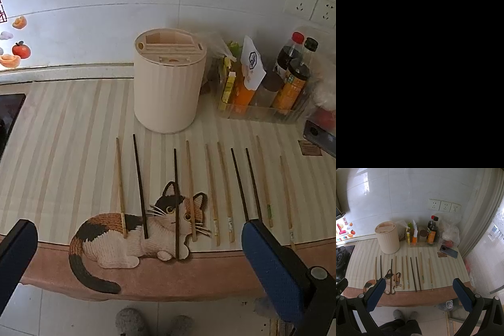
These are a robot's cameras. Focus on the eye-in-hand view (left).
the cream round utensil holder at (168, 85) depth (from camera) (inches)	17.6
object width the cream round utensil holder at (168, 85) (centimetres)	13.6
